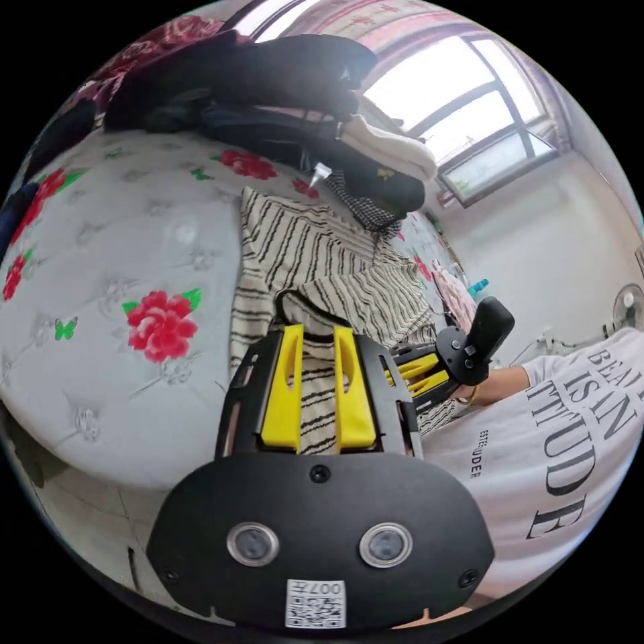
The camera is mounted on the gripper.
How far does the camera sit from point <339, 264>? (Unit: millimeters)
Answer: approximately 332 mm
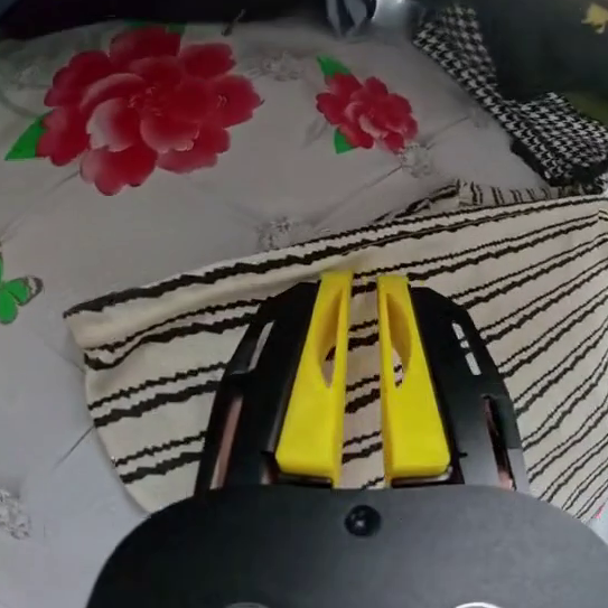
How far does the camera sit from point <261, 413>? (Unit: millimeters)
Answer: approximately 76 mm
